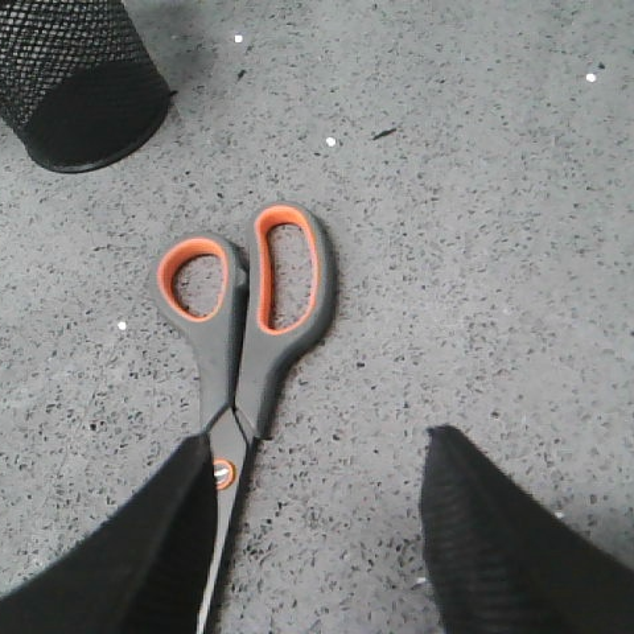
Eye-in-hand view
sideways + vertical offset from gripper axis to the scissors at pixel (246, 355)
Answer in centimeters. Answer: left 2.8 cm and down 3.4 cm
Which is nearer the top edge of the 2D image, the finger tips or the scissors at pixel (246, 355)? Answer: the scissors at pixel (246, 355)
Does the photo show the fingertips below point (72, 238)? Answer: yes
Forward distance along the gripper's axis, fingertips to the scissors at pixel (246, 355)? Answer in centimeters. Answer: 12.5 cm
